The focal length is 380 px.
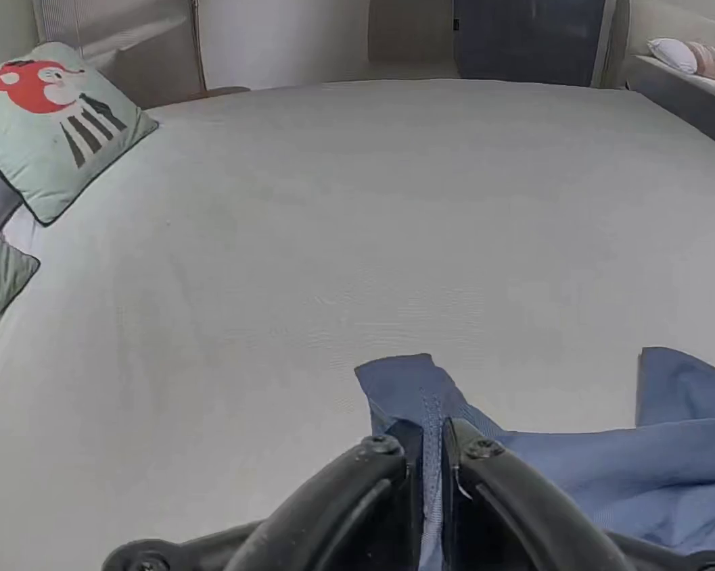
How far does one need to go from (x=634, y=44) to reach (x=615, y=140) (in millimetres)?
2247

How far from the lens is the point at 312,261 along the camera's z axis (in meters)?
0.407

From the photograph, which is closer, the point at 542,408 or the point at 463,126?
the point at 542,408

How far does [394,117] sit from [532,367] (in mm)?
602

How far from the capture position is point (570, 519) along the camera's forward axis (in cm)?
5.7

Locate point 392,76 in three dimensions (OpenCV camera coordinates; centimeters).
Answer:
(10.6, -79.8, 132.4)

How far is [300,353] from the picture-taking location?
32.1 cm

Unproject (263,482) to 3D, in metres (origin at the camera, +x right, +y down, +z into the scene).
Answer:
(-0.070, 0.134, 0.243)

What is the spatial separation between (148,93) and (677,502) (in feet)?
7.468

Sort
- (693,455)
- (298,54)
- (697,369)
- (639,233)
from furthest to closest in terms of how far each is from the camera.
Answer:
(298,54), (639,233), (697,369), (693,455)

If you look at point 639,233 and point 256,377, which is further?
point 639,233

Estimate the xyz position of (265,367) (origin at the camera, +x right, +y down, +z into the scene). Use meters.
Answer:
(-0.078, 0.068, 0.314)

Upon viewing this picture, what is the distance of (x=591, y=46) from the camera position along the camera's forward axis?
6.798ft

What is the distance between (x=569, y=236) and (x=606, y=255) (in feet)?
0.165

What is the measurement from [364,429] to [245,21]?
2558mm

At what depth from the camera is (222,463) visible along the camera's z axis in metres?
0.255

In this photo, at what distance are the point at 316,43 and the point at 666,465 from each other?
8.496ft

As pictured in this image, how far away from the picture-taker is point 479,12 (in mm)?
2004

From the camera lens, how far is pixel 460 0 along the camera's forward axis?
77.00 inches

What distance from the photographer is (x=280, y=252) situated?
0.425 metres

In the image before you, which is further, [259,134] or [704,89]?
[704,89]

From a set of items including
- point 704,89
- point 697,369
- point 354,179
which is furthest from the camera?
point 704,89

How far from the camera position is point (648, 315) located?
0.296 m
